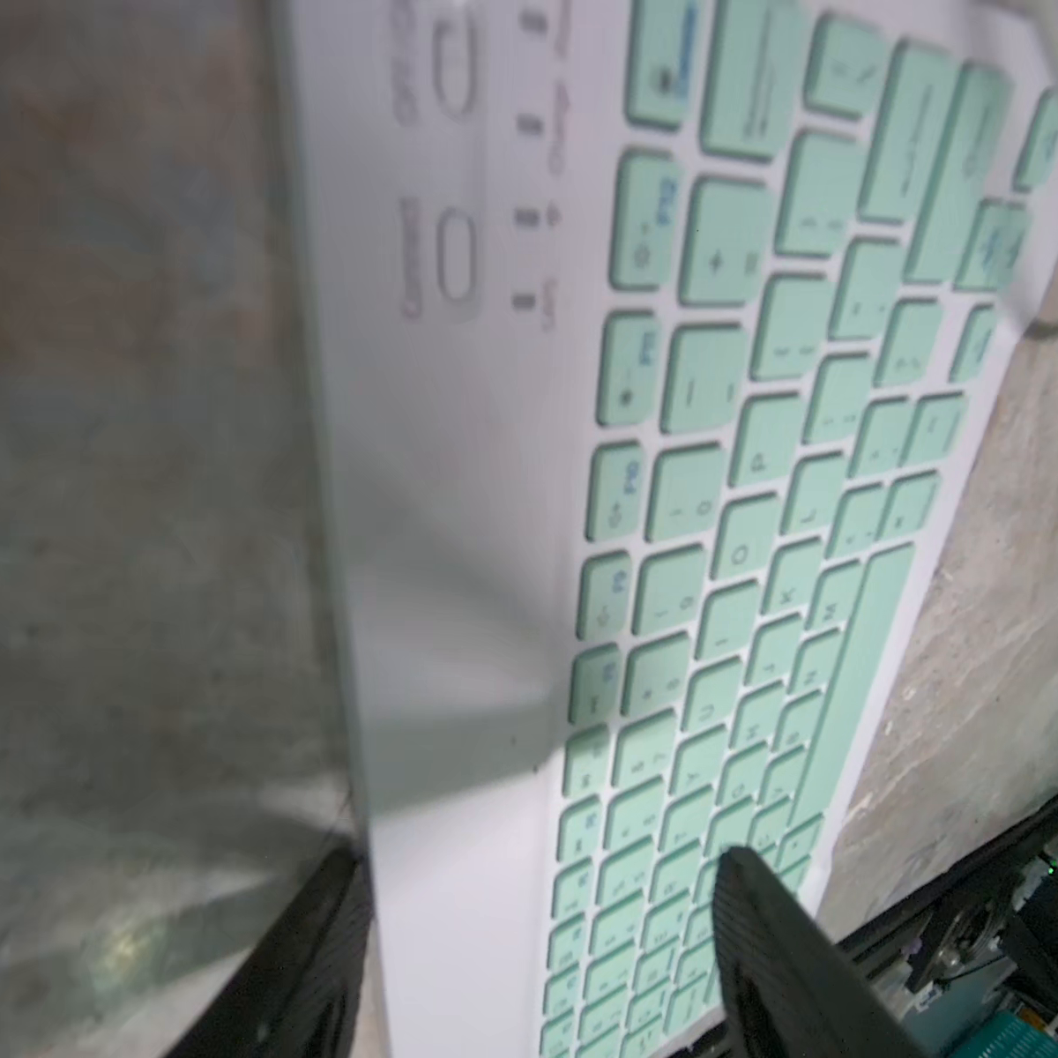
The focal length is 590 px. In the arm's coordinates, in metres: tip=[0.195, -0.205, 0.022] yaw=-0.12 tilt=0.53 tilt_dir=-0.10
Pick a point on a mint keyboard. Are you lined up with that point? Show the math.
Mint keyboard: at (819, 233)
Spot straight below the gripper: (498, 813)
Offset right in the image ≈ 0.055 m
Offset up in the image ≈ 0.086 m
Image right, in the arm's axes = (cos(yaw), sin(yaw)) = (cos(-0.12), sin(-0.12)) = (0.993, -0.120)
Image up, in the arm's axes = (-sin(yaw), cos(yaw)) = (0.120, 0.993)
Move = offset right × image right + offset up × image up = 0.055 × (0.993, -0.120) + 0.086 × (0.120, 0.993) = (0.065, 0.079) m
Target = tip + move = (0.195, -0.205) + (0.065, 0.079) = (0.260, -0.126) m
Distance to move = √(0.065² + 0.079²) = 0.102 m
Lined up (within 0.02 m)? 0.102 ≥ 0.02, so no
